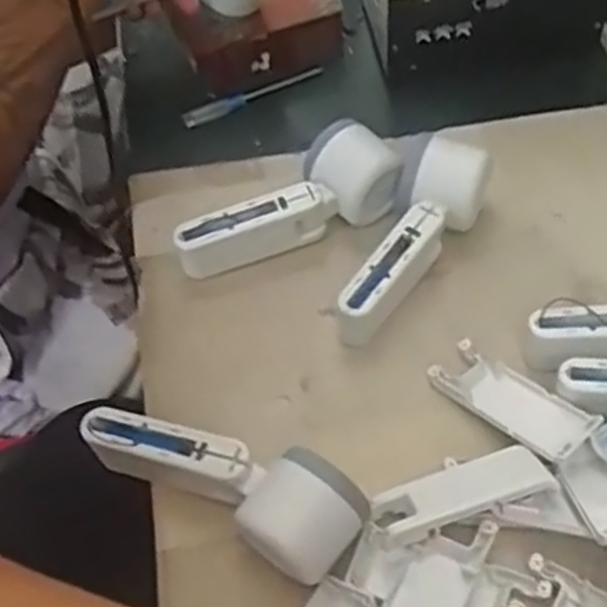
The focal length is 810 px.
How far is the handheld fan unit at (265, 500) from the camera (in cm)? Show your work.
Edges: (92, 409), (340, 560)
Actual size parallel to the image plane ≈ 16.5 cm
Size in the image = sqrt((340 - 92)^2 + (560 - 409)^2) = 290 px
Distance from the camera = focal length * actual size / size in the image = 810 * 16.5 / 290 = 46.1 cm
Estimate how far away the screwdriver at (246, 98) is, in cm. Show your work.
Edges: (182, 121), (321, 74)
Actual size parallel to the image plane ≈ 12.1 cm
Size in the image = sqrt((321 - 182)^2 + (121 - 74)^2) = 147 px
Distance from the camera = focal length * actual size / size in the image = 810 * 12.1 / 147 = 66.7 cm
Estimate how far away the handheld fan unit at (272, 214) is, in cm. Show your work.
Edges: (191, 278), (393, 149)
Actual size parallel to the image plane ≈ 16.8 cm
Size in the image = sqrt((393 - 191)^2 + (278 - 149)^2) = 240 px
Distance from the camera = focal length * actual size / size in the image = 810 * 16.8 / 240 = 56.7 cm
